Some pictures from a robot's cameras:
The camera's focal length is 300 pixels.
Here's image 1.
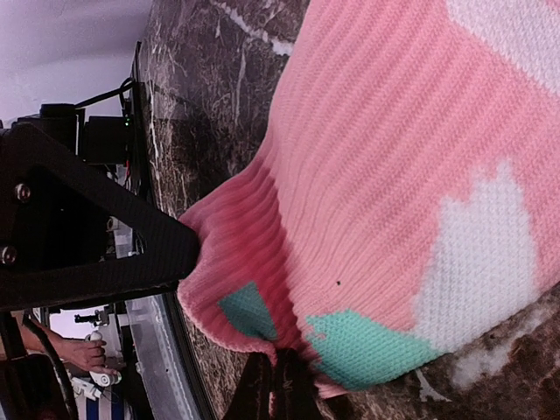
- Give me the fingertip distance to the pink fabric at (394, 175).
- That's about 74 mm.
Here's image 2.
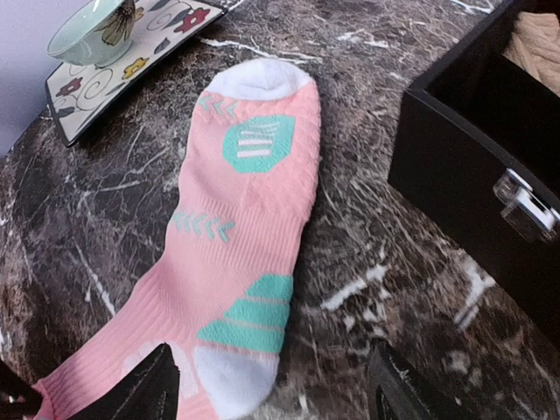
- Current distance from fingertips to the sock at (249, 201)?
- Looks like 95 mm.
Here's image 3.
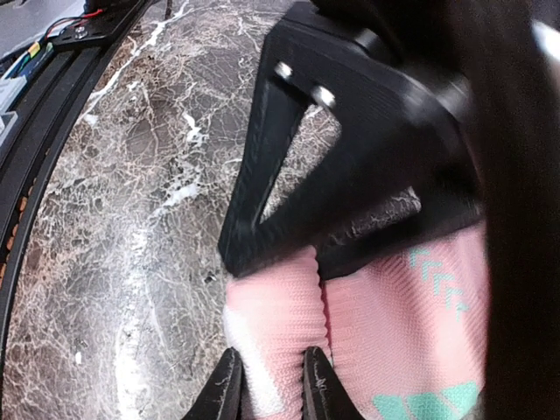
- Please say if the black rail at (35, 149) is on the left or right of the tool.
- Left for the black rail at (35, 149).
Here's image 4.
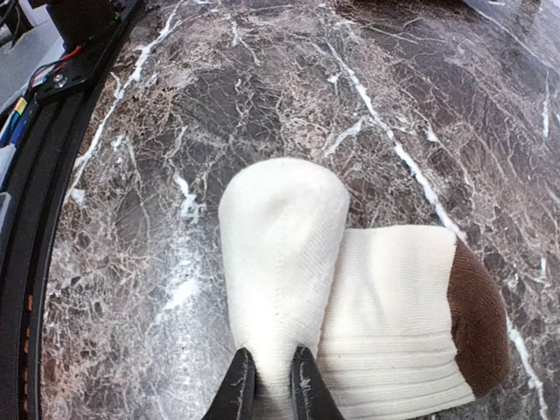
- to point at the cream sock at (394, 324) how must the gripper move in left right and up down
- You'd go 44 mm to the right and 8 mm up.
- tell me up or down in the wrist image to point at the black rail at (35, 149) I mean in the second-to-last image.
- Up from the camera's view.
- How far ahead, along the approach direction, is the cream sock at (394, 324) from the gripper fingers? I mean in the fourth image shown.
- Roughly 8 mm.
